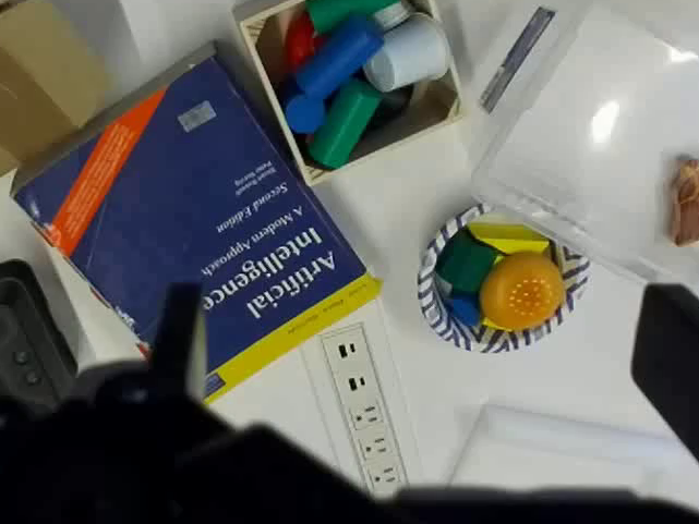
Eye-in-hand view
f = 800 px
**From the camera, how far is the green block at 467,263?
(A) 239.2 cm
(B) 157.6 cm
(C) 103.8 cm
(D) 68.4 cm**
D

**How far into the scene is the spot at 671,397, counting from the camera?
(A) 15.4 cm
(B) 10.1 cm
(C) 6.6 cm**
A

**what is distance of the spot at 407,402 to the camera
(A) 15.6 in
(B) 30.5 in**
B

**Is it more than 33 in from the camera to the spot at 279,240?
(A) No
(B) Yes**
A

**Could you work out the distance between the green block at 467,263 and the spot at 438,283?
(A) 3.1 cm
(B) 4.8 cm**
A

